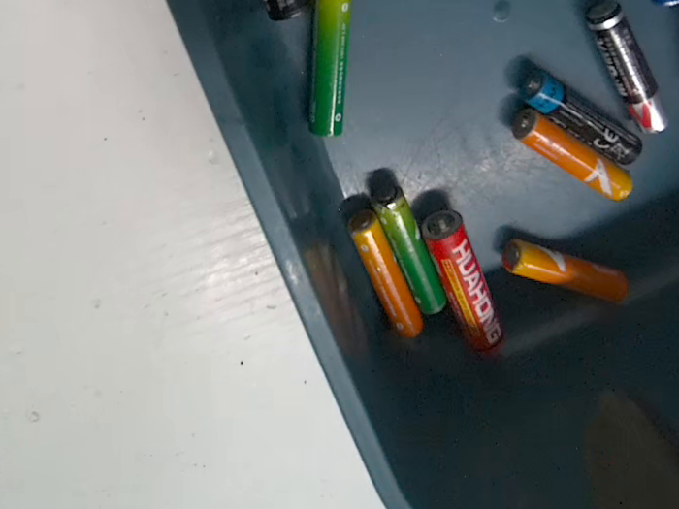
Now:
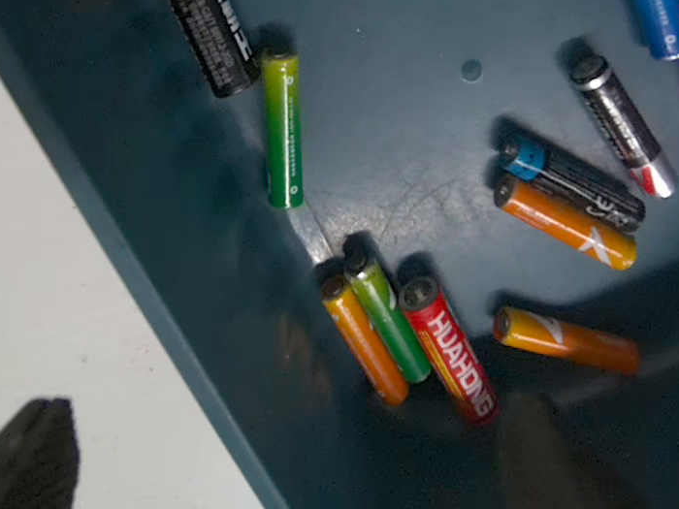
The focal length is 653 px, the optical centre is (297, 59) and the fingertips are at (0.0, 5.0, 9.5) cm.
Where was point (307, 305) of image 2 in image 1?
[337, 237]
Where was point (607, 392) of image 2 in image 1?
[595, 319]
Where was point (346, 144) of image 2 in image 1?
[384, 76]
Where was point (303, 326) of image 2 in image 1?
[337, 256]
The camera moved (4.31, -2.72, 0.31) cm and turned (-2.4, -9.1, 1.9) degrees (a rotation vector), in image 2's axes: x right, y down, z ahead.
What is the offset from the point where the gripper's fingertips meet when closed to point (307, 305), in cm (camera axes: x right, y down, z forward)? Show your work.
Same point in image 1: (337, 237)
Lens distortion: small
With the camera's turn undone = (337, 237) rotated by (2.4, 9.1, -1.9) degrees = (448, 208)
Disparity in x = 448 - 307 = 141 px
Pixels from centre = 448 - 297 = 151 px
Depth = (focal length * move right - pixels from centre * move ahead) / disparity = (653 * 4.31 - 151 * 0.31) / 141 = (2814.43 - 46.81) / 141 = 2767.62 / 141 = 19.6 cm
Right of the camera ~ 0.3 cm
Down from the camera ~ 6.9 cm
Offset = (right, down, depth) - fingertips = (0.3, 6.9, 19.6) - (0.0, 5.0, 9.5) = (0.3, 1.9, 10.1) cm
If I closed now, would that point be between the fingertips? no
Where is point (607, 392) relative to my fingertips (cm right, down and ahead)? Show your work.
Same point in image 1: (595, 319)
Lens distortion: small
With the camera's turn undone = (595, 319) rotated by (2.4, 9.1, -1.9) degrees = (734, 298)
Disparity in x = 734 - 607 = 127 px
Pixels from centre = 734 - 297 = 437 px
Depth = (focal length * move right - pixels from centre * move ahead) / disparity = (653 * 4.31 - 437 * 0.31) / 127 = (2814.43 - 135.47) / 127 = 2678.96 / 127 = 21.1 cm
Right of the camera ~ 10.1 cm
Down from the camera ~ 10.1 cm
Offset = (right, down, depth) - fingertips = (10.1, 10.1, 21.1) - (0.0, 5.0, 9.5) = (10.1, 5.1, 11.6) cm
If I closed now, would that point be between the fingertips? no
